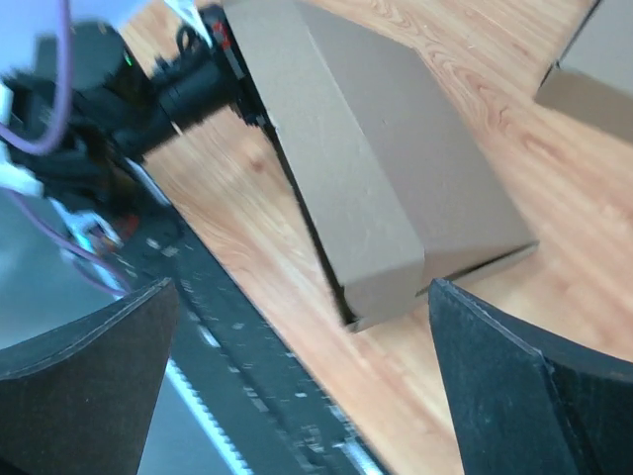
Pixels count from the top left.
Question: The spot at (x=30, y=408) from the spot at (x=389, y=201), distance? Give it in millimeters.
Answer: 250 mm

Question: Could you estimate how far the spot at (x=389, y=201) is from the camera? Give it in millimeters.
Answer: 291 mm

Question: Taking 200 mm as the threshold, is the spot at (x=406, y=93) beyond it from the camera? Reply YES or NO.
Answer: YES

